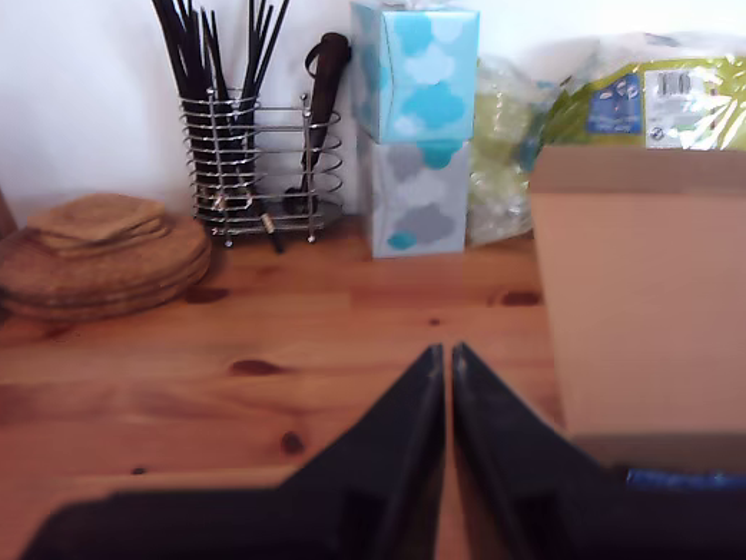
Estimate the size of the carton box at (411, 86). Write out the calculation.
Real size: about 11.7 cm
Endpoints: (409, 141), (415, 12)
Size in the image = sqrt((415 - 409)^2 + (141 - 12)^2) = 129 px
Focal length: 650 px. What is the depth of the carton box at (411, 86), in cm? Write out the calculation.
Depth = focal length * real size / size in the image = 650 * 11.7 / 129 = 59.0 cm
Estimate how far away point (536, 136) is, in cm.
68.0
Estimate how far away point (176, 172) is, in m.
0.71
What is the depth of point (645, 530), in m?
0.05
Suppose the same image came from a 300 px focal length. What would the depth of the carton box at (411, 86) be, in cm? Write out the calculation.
Depth = focal length * real size / size in the image = 300 * 11.7 / 129 = 27.2 cm
